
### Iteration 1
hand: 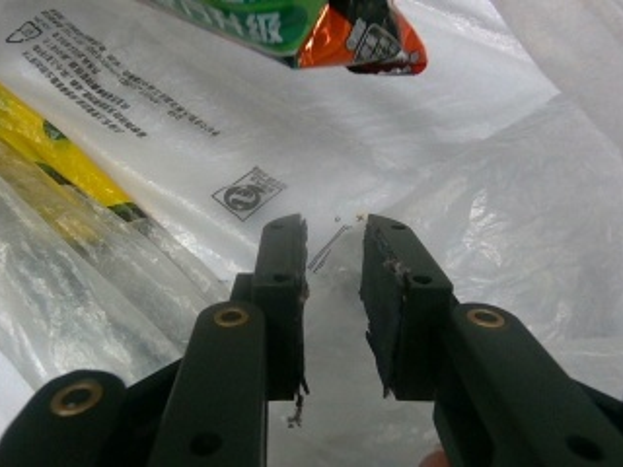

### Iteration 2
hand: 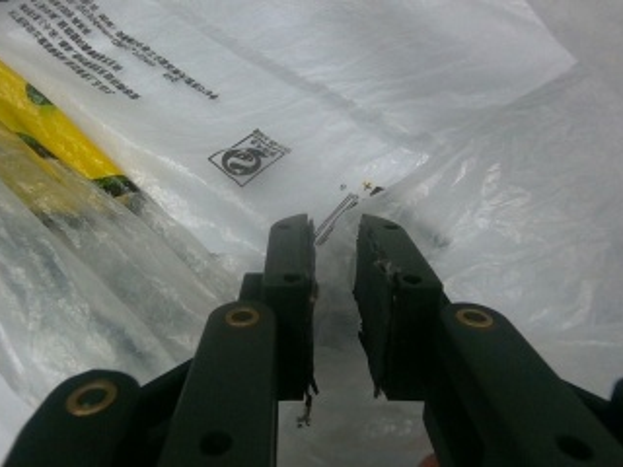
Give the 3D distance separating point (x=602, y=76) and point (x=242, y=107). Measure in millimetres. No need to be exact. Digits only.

160

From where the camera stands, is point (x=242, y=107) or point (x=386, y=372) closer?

point (x=386, y=372)

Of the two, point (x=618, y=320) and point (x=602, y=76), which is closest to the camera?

point (x=618, y=320)

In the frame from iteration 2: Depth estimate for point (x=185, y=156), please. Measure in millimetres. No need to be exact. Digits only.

125

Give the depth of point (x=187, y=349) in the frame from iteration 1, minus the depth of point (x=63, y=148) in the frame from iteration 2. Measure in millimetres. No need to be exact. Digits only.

-70

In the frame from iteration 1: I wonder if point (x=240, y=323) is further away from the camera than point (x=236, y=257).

no

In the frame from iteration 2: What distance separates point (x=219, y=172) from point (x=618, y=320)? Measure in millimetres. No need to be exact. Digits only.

118

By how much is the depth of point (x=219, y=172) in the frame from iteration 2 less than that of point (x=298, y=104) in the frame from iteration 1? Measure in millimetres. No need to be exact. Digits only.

61

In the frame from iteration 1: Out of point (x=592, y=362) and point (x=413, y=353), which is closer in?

point (x=413, y=353)

